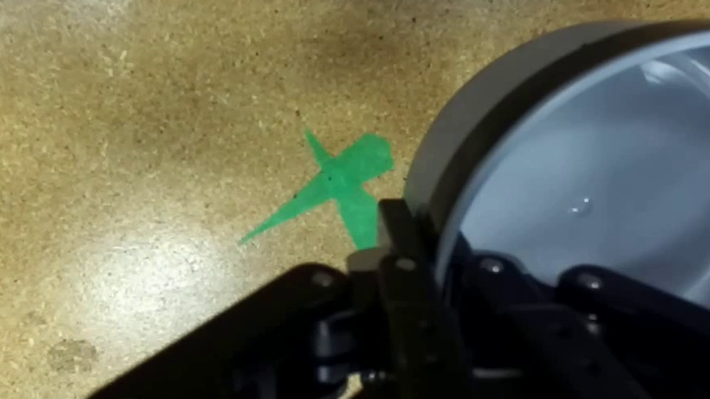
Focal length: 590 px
> Estimate, in the real 3D scene, the distance from the spot at (279, 12) to the spot at (164, 156). Use inches. Just the number.
2.9
> Say whether the spot at (448, 190) sits closer to the lens than the spot at (65, 342) does.
Yes.
> What's the depth of the spot at (545, 265) in this frame? Use inches. Just the number.
7.8
> In this picture, how far from the camera is the spot at (347, 6)? Use inches. Just the number.
8.9
> what is distance of the spot at (363, 86) to the camera
Use inches. Just the number.
9.5
> At what distance from the camera does the spot at (164, 156) appear? Use inches. Just the number.
9.0
